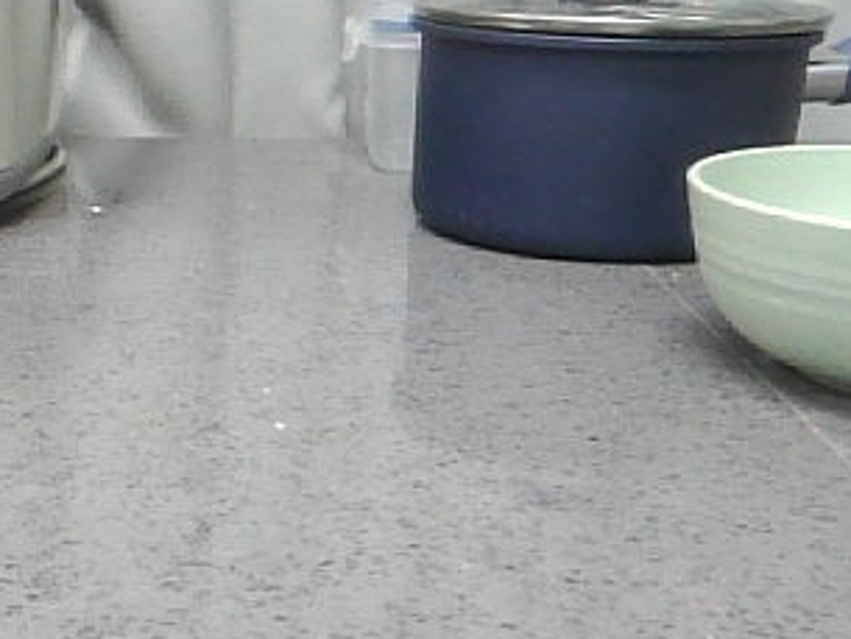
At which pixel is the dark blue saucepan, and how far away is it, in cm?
(539, 146), 53.3 cm
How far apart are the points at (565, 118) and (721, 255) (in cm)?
15.5
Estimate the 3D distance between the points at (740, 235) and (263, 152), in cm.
48.8
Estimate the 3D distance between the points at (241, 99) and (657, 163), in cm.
35.9
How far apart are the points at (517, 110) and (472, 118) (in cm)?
2.0
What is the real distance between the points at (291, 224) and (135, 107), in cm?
13.7
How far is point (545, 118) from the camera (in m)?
0.530
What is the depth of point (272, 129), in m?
0.828
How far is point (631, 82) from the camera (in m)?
0.517
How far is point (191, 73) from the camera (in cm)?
85.4
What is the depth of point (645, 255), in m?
0.541
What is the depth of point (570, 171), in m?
0.533
